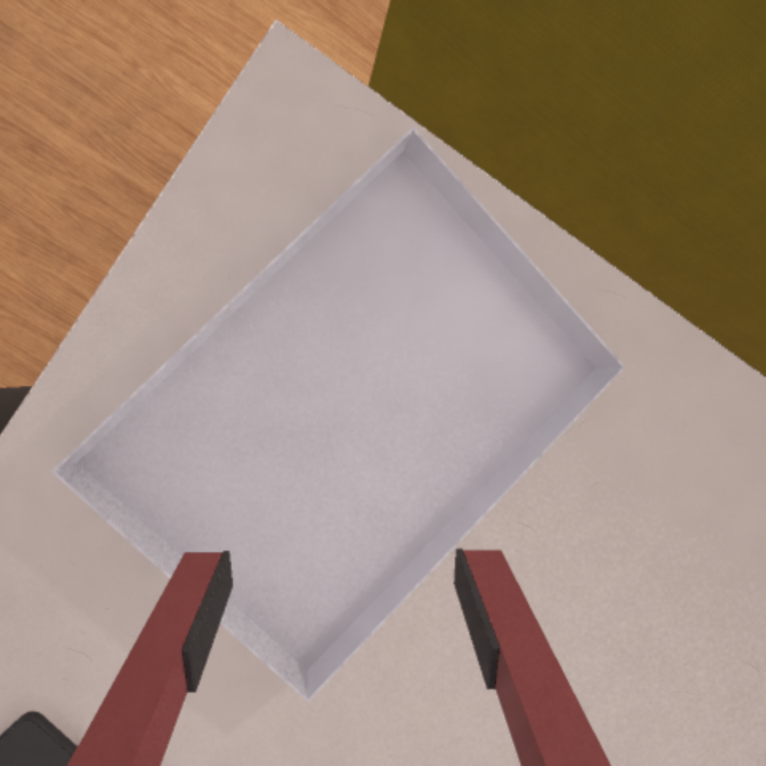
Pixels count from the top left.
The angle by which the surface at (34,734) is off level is 1 deg.
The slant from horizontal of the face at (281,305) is 0 deg.
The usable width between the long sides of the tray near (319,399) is 0.236m.
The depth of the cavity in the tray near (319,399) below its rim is 0.031m.
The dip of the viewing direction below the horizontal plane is 79 deg.
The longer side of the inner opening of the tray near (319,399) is 0.338m.
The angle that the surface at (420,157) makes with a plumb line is 1 deg.
